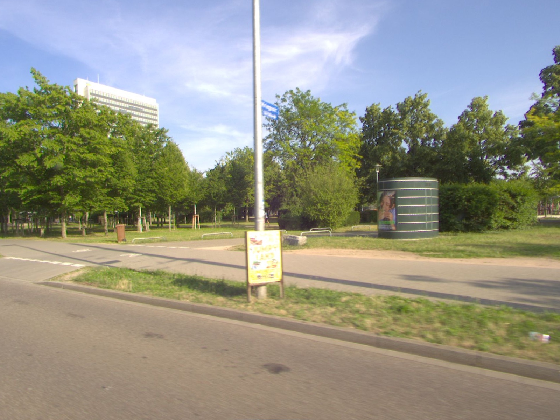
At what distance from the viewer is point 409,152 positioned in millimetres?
42137

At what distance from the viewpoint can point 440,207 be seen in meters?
19.3

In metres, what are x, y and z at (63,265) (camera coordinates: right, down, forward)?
(-6.82, 1.69, 10.58)

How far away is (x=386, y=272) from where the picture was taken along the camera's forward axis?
26.4ft

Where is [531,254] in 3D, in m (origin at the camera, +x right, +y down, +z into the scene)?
(7.50, 1.27, 10.44)

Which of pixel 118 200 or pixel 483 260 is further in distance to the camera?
pixel 118 200

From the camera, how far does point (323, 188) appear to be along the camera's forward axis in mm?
24873

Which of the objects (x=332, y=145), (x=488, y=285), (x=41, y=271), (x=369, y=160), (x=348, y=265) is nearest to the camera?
(x=488, y=285)

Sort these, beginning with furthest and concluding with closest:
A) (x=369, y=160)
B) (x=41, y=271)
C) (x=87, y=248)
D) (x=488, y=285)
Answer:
(x=369, y=160)
(x=87, y=248)
(x=41, y=271)
(x=488, y=285)

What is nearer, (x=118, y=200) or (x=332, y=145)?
(x=118, y=200)

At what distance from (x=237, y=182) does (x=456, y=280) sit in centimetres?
3125

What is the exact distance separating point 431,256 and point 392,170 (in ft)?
106

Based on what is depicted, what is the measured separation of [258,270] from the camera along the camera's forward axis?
5806 millimetres

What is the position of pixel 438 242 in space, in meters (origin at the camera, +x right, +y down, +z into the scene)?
(6.25, 1.22, 13.77)

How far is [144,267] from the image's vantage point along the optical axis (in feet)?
32.3

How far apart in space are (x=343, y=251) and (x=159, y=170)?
2122 centimetres

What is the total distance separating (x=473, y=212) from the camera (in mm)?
18099

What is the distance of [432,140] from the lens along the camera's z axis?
40.9 meters

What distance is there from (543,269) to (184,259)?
9647 millimetres

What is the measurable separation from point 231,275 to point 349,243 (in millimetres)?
7343

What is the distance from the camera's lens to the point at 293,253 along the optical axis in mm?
11837

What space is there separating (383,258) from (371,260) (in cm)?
73

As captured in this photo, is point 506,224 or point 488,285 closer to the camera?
point 488,285
